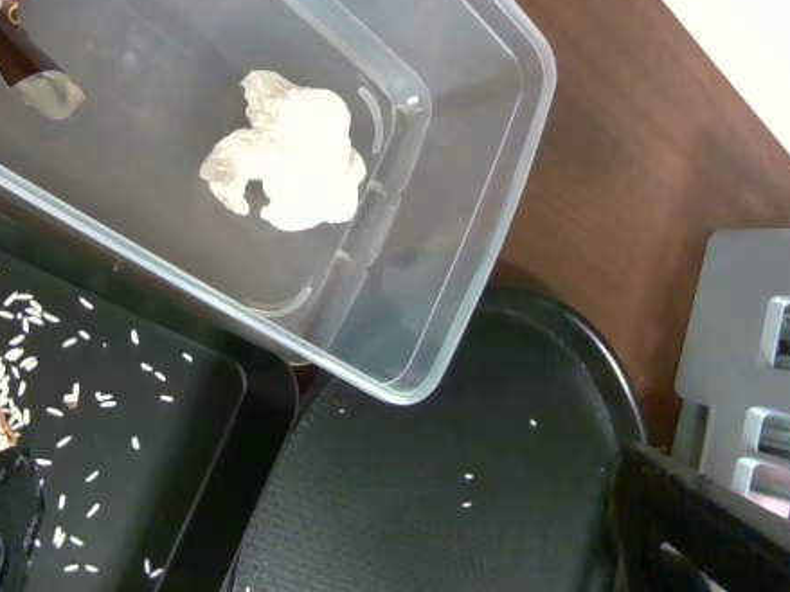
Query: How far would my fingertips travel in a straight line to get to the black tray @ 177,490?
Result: 8.6 inches
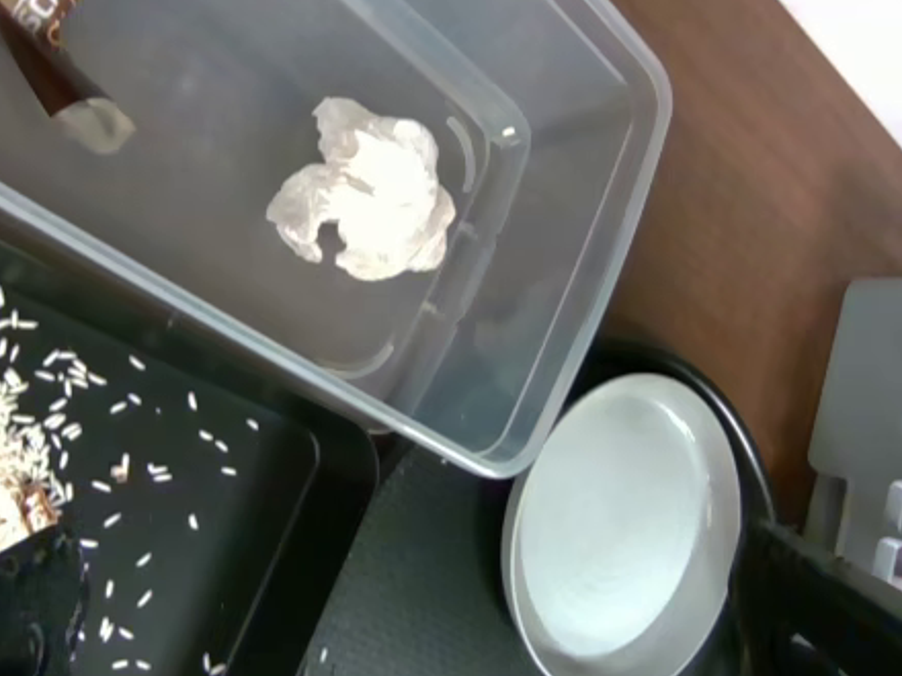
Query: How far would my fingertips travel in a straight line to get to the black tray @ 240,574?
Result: 8.6 inches
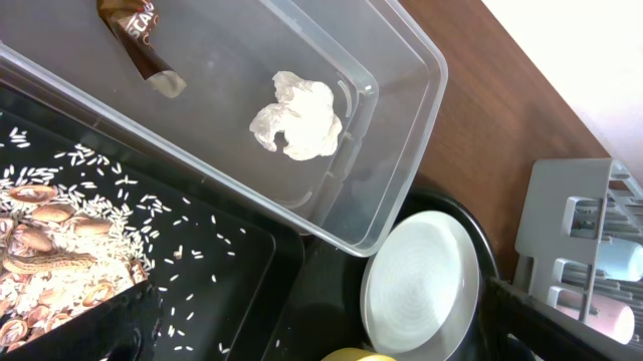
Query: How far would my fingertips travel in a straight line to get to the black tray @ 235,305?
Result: 8.6 inches
